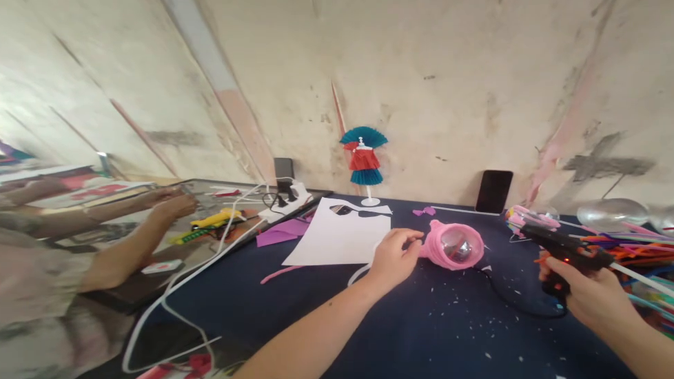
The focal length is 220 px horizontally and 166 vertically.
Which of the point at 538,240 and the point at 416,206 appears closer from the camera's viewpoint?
the point at 538,240

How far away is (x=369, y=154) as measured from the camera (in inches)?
23.57

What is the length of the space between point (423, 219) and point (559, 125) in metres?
0.408

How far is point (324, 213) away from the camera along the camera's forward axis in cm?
64.5

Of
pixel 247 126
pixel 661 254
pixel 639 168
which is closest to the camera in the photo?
pixel 661 254

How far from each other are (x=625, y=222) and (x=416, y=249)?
0.476m

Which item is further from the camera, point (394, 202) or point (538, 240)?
point (394, 202)

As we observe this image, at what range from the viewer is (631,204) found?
30.9 cm

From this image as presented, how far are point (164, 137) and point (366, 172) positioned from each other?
0.915 m

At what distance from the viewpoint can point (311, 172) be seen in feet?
2.777

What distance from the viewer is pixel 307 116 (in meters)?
0.713

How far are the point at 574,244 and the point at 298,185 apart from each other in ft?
2.326

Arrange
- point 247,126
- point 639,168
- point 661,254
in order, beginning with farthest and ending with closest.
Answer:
point 247,126 > point 639,168 > point 661,254

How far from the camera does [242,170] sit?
1050mm

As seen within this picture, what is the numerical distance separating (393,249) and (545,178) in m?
0.476

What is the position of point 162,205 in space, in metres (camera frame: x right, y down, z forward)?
(-0.427, 0.062, 0.704)

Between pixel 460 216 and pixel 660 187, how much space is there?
17.38 inches

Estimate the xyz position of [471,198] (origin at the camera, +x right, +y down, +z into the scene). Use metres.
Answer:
(0.386, 0.026, 0.554)

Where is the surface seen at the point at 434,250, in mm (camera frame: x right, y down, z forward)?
(164, 139, 331)

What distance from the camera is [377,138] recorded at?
587 millimetres

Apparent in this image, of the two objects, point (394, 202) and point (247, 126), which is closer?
point (394, 202)

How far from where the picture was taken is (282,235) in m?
0.607

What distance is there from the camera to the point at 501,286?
281 millimetres
